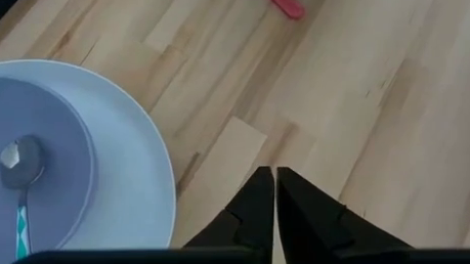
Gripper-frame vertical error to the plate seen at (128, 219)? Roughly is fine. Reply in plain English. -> You'd move 12 centimeters down.
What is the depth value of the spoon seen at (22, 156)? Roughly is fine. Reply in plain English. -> Depth: 28 centimeters.
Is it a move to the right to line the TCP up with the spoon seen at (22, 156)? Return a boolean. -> False
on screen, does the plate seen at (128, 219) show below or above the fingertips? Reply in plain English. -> In the camera image, the plate seen at (128, 219) is below the fingertips.
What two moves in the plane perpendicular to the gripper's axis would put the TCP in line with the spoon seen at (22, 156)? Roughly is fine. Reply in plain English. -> Go 20 centimeters left and 6 centimeters down.
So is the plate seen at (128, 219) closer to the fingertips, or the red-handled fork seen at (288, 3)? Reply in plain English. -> closer: the plate
